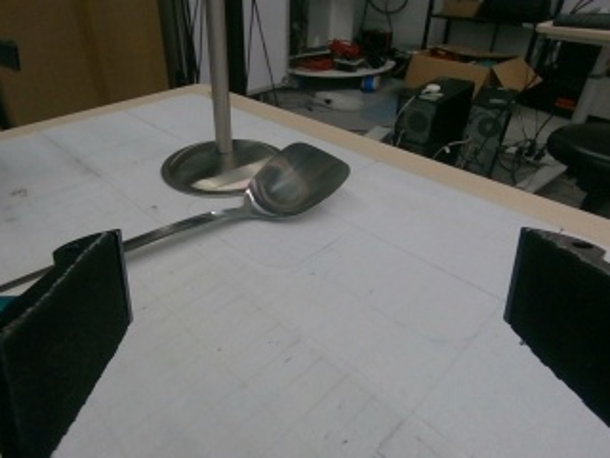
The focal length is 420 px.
How far away does the surface at (323,233) sit from the point where this was shot? Answer: About 14.4 in.
How far away does the surface at (378,182) sit from the point where this was shot? Answer: I'd say 17.6 in.
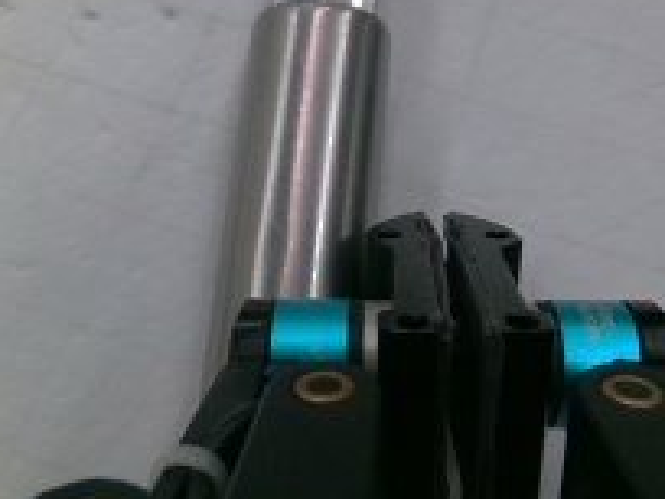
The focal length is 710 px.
How far away does the surface at (171,445) sit from the point where this was shot? Answer: About 4.1 in.
How far away does the surface at (523,79) sit from the point where this was shot? Answer: I'd say 4.9 in.
